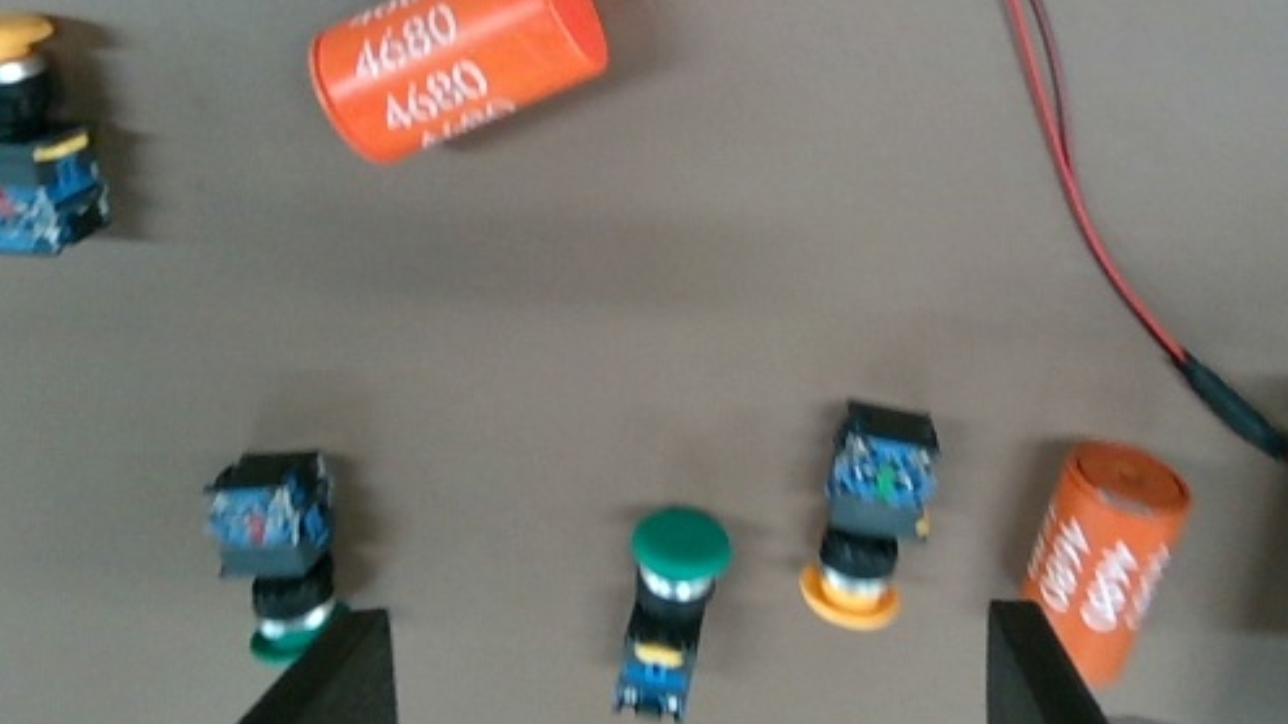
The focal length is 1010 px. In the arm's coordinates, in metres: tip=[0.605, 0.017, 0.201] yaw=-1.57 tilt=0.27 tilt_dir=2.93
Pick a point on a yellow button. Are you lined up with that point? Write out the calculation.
Yellow button: pixel (867, 509)
Going straight down, the gripper lands at: (762, 216)
Error right in the picture ≈ 0.038 m
Error up in the picture ≈ -0.103 m
Picture right, in the arm's axes = (cos(yaw), sin(yaw)) = (cos(-1.57), sin(-1.57)) = (0.001, -1.000)
Picture up, in the arm's axes = (-sin(yaw), cos(yaw)) = (1.000, 0.001)
Move = error right · picture right + error up · picture up = 0.038 · (0.001, -1.000) + (-0.103) · (1.000, 0.001) = (-0.103, -0.038) m
Target = tip + move = (0.605, 0.017) + (-0.103, -0.038) = (0.502, -0.021) m
Distance to move = √((-0.103)² + (-0.038)²) = 0.110 m
Lined up (within 0.02 m)? 0.110 ≥ 0.02, so no
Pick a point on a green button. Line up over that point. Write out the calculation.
Green button: pixel (667, 605)
Going straight down, the gripper lands at: (762, 216)
Error right in the picture ≈ -0.038 m
Error up in the picture ≈ -0.146 m
Picture right, in the arm's axes = (cos(yaw), sin(yaw)) = (cos(-1.57), sin(-1.57)) = (0.001, -1.000)
Picture up, in the arm's axes = (-sin(yaw), cos(yaw)) = (1.000, 0.001)
Move = error right · picture right + error up · picture up = -0.038 · (0.001, -1.000) + (-0.146) · (1.000, 0.001) = (-0.146, 0.038) m
Target = tip + move = (0.605, 0.017) + (-0.146, 0.038) = (0.459, 0.055) m
Distance to move = √((-0.146)² + 0.038²) = 0.151 m
Lined up before moving (within 0.02 m)? 0.151 ≥ 0.02, so no
